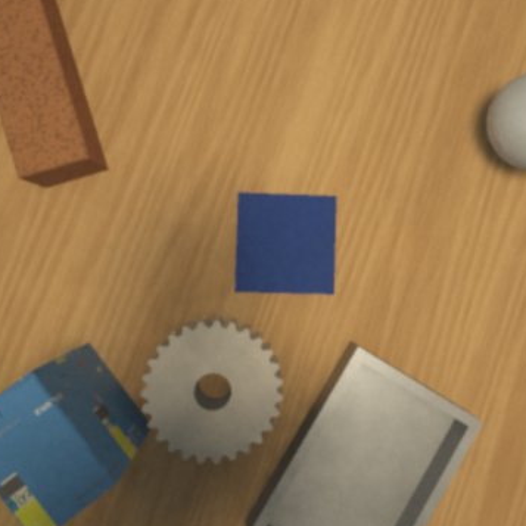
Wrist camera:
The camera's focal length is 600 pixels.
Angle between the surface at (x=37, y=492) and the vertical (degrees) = 90
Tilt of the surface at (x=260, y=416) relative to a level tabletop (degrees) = 0
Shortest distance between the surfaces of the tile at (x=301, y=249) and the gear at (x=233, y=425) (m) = 0.012
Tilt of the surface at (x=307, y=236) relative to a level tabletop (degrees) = 0
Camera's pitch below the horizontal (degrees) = 89
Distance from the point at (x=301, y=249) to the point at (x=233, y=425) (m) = 0.083
